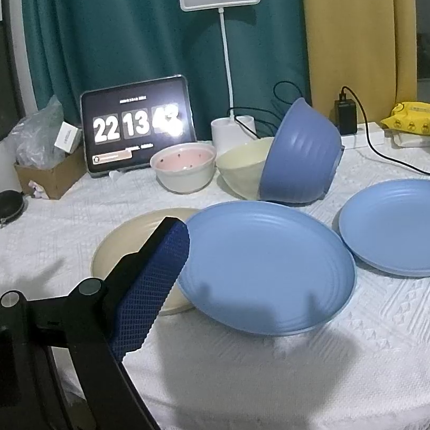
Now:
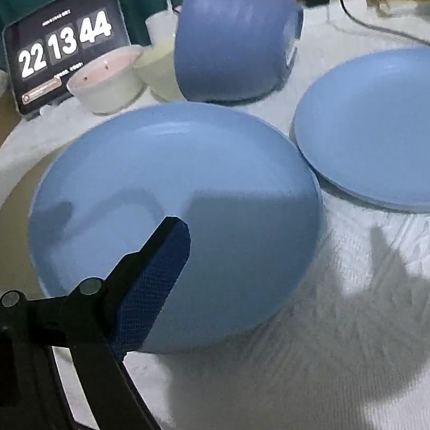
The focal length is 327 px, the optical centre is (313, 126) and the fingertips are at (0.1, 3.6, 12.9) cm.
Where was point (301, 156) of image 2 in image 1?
[344, 243]
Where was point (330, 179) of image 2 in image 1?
[360, 256]
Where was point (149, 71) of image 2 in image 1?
[231, 173]
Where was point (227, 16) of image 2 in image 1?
[303, 150]
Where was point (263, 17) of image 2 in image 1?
[324, 153]
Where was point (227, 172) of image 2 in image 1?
[298, 249]
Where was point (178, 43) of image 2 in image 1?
[267, 163]
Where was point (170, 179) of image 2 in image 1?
[259, 249]
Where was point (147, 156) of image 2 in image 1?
[242, 233]
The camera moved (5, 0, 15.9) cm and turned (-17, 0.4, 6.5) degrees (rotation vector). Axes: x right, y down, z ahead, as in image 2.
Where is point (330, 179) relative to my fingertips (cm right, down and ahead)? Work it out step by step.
Match in image 1: (360, 256)
Lens distortion: too large to triangulate
Depth ≈ 19.9 cm
Right of the camera = (x − centre x) × depth / focal length = (330 − 313) × 19.9 / 327 = 1.0 cm
Down from the camera = (y − centre y) × depth / focal length = (179 − 126) × 19.9 / 327 = 3.2 cm
Offset = (right, down, depth) − fingertips = (1.0, 3.2, 19.9) − (0.1, 3.6, 12.9) = (0.9, -0.4, 7.0) cm
Would the fingertips close on that exact spot? no
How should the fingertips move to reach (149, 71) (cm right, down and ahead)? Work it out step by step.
Match in image 1: (231, 173)
Lens distortion: too large to triangulate
Depth ≈ 29.8 cm
Right of the camera ≈ -16.6 cm
Down from the camera ≈ -5.6 cm
Offset = (right, down, depth) − fingertips = (-16.6, -5.6, 29.8) − (0.1, 3.6, 12.9) = (-16.7, -9.2, 16.9) cm
Would the fingertips close on that exact spot? no
